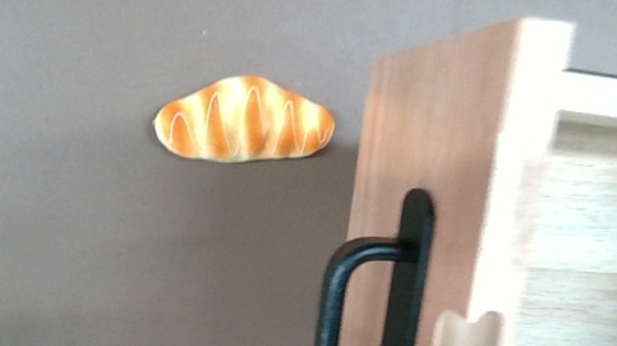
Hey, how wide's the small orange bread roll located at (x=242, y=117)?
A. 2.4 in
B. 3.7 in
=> A
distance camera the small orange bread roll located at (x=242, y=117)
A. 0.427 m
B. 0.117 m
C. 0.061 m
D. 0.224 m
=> A
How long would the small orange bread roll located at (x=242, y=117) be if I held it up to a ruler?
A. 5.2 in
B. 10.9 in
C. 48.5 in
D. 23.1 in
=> A
